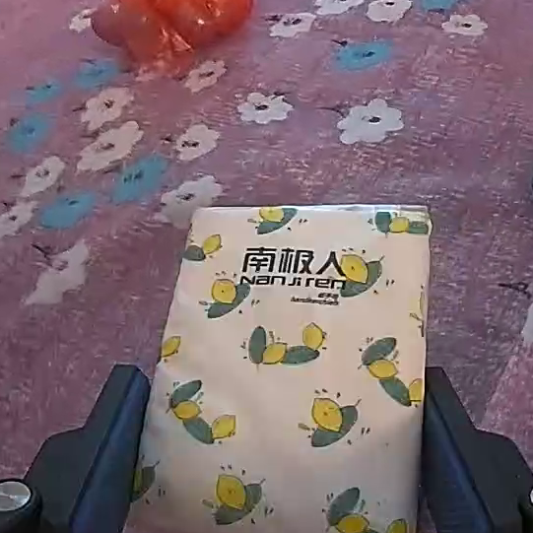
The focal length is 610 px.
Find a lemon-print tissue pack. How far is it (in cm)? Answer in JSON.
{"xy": [280, 441], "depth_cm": 10.1}
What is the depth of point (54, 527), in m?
0.07
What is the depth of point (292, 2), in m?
0.27
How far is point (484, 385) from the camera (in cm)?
13.2
